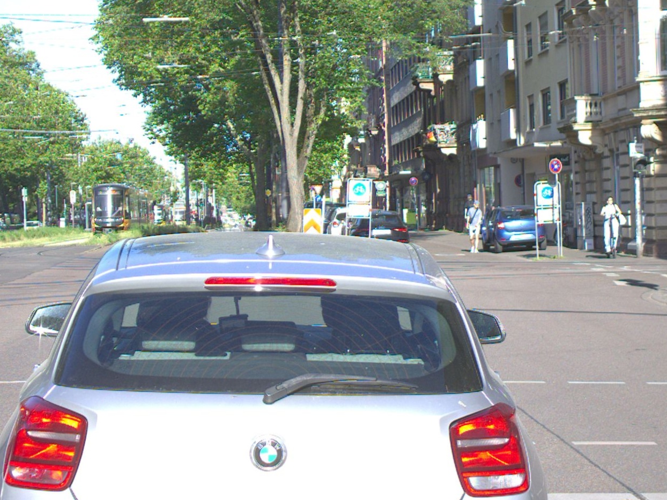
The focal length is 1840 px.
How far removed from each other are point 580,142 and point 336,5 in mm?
10405

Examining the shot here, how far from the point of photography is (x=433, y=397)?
16.8 feet

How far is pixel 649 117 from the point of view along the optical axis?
5118 cm

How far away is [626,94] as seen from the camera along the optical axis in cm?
5537

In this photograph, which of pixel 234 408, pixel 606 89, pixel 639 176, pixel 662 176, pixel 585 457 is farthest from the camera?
pixel 606 89

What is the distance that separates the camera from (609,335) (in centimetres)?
2193

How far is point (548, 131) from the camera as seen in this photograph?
71.4m

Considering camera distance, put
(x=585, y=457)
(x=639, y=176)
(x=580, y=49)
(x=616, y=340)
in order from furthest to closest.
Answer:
(x=580, y=49) → (x=639, y=176) → (x=616, y=340) → (x=585, y=457)

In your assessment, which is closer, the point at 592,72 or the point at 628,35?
the point at 628,35

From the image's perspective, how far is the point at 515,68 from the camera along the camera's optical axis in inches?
3119

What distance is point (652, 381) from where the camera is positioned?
16.1 metres

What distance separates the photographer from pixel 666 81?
48.6 meters

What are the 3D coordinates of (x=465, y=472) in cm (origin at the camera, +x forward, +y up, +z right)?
(516, -62, 37)

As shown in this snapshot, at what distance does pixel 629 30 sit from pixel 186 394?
2040 inches

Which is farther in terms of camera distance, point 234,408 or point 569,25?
point 569,25

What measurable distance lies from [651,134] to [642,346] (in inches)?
1278

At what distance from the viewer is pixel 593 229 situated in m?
59.6

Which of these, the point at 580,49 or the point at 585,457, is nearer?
the point at 585,457

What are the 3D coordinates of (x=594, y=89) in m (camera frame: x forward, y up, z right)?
(61.27, 5.29, 8.68)

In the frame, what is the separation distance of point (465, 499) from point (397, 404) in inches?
12.7

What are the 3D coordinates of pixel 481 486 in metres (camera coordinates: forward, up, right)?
(5.11, -0.65, 0.41)

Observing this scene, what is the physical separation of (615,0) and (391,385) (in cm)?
5166

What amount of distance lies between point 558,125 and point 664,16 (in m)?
20.4
